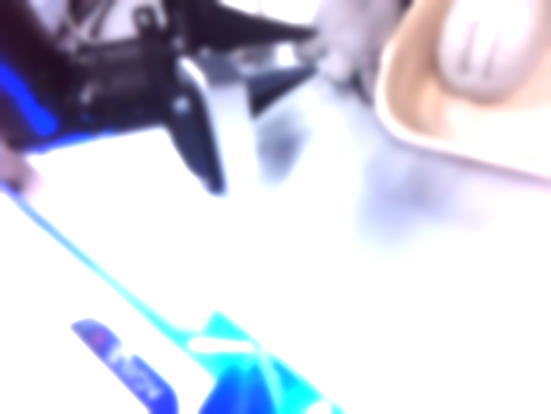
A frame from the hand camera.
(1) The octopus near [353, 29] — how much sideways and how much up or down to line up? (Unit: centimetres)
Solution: right by 5.1 cm, then up by 4.6 cm
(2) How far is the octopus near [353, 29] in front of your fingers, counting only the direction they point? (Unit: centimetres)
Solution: about 21.0 cm
